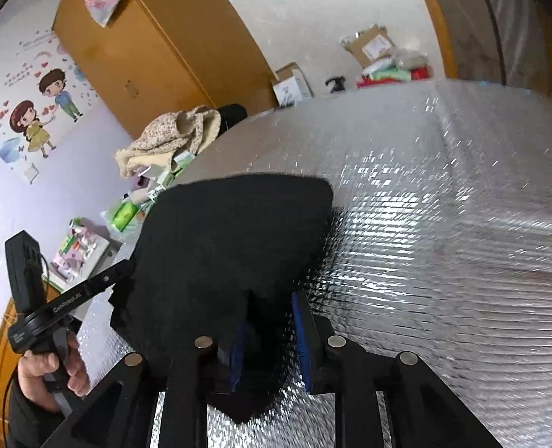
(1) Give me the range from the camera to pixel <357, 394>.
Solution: 5.0 centimetres
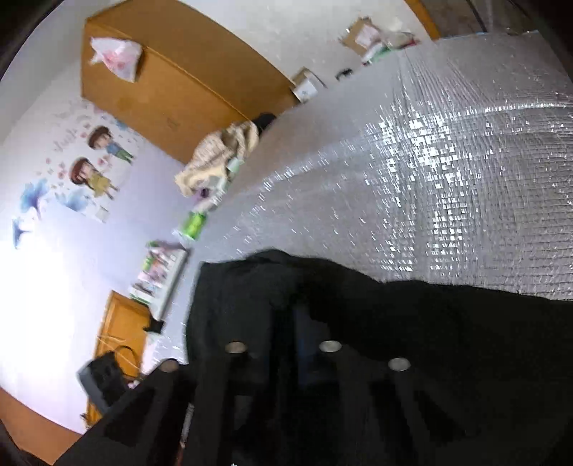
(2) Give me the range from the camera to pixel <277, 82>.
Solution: 111.2 centimetres
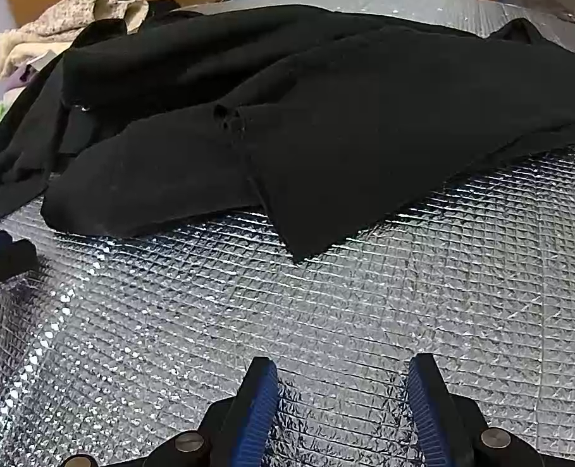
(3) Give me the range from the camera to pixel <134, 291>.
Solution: 14.8 centimetres
